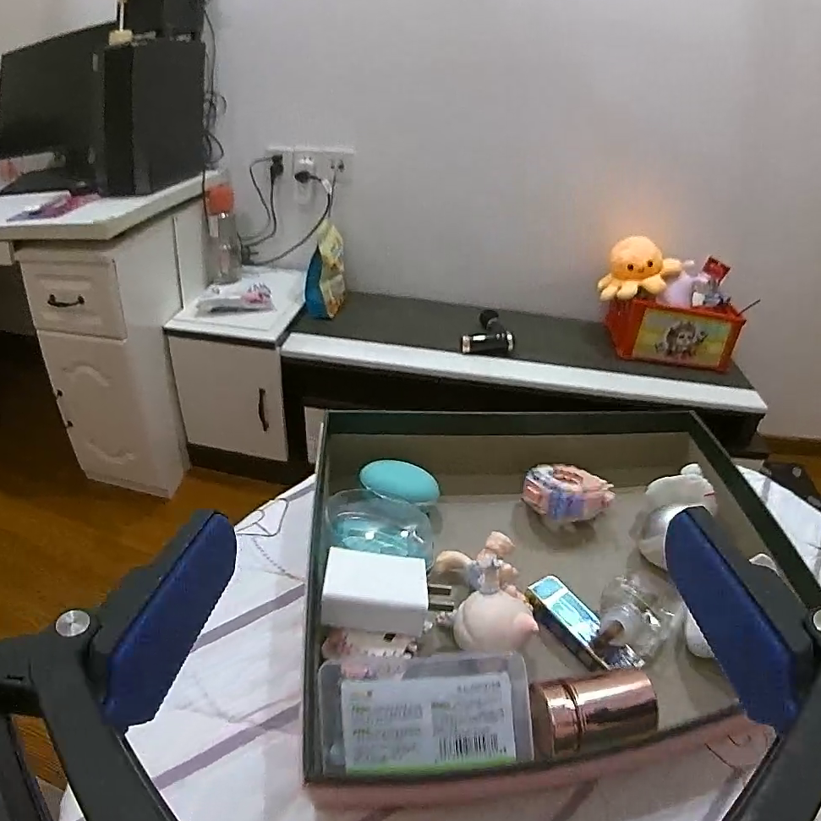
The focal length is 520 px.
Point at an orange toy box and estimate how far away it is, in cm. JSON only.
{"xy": [679, 330], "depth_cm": 118.3}
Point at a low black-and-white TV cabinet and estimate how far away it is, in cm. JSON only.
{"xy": [527, 363], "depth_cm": 115.2}
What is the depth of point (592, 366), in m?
1.175
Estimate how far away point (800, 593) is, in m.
0.231
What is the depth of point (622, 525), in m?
0.334
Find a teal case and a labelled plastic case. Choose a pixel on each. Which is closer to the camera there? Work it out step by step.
Teal case: at (397, 484), depth ≈ 31.1 cm
Labelled plastic case: at (429, 723), depth ≈ 17.1 cm
Compare the depths: 17.1 < 31.1
Closer to the camera: labelled plastic case
